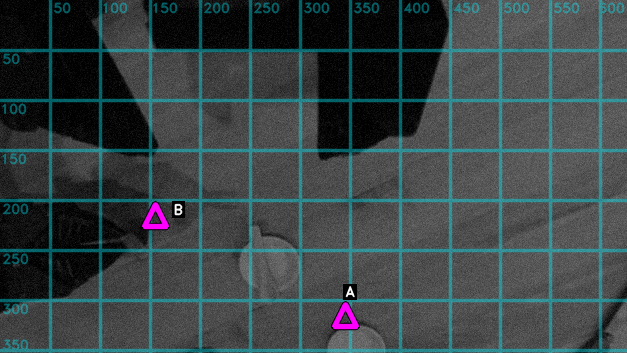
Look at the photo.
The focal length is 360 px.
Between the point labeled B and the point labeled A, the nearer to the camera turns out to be the point labeled B.
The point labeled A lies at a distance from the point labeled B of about 279 mm.
